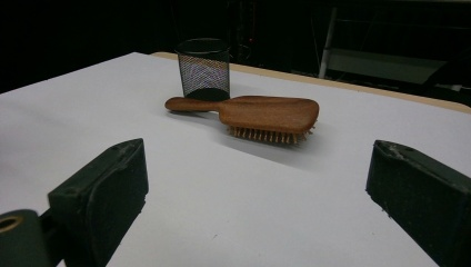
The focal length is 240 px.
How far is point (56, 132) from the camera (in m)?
0.353
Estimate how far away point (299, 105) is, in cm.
30.7
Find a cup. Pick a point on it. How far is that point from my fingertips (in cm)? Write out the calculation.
Where the fingertips would meet: at (253, 151), depth ≈ 11.2 cm
Cup: at (203, 80), depth ≈ 37.4 cm
Forward = object depth - fingertip depth = 37.4 - 11.2 = 26.2 cm
Right of the fingertips ≈ -5.6 cm
Down from the fingertips ≈ -9.1 cm
Straight-line distance = √(forward² + right² + down²) = √(26.2² + (-5.6)² + (-9.1)²) = 28.3 cm
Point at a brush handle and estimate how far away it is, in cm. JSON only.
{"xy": [177, 104], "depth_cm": 38.0}
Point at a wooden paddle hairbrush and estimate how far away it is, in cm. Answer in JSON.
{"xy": [270, 119], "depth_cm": 29.7}
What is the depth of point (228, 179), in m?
0.273
